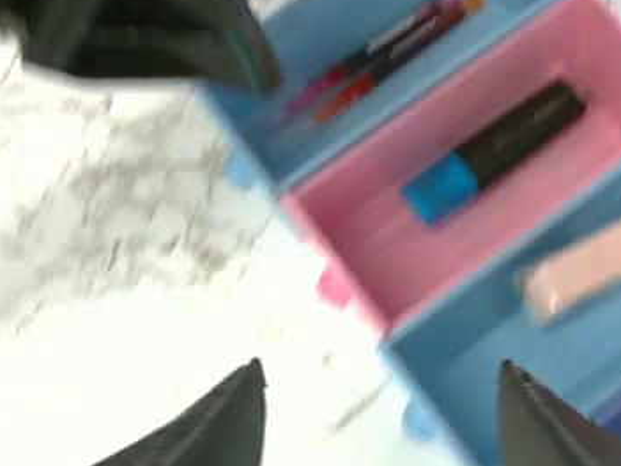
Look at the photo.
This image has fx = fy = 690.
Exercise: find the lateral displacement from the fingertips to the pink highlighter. For the pink highlighter: 4.0 inches to the right.
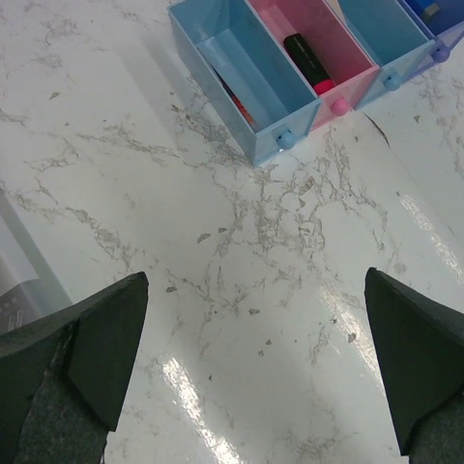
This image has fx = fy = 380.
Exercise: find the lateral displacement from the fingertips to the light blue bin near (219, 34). For the light blue bin near (219, 34): 1.7 inches to the left.
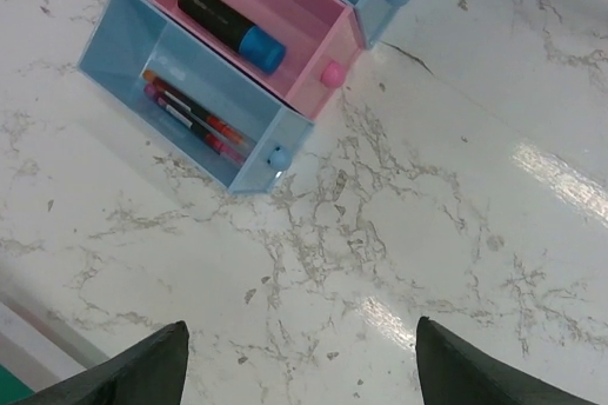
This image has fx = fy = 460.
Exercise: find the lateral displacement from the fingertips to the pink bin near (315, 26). For the pink bin near (315, 26): 0.4 inches to the right.
